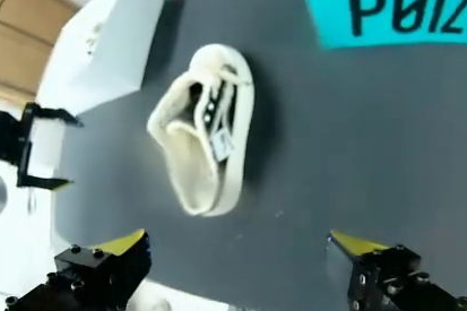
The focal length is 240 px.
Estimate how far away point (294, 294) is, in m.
0.27
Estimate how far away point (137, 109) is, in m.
0.47
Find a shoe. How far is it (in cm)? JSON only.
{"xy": [199, 122], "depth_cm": 26.4}
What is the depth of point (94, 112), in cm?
55.6
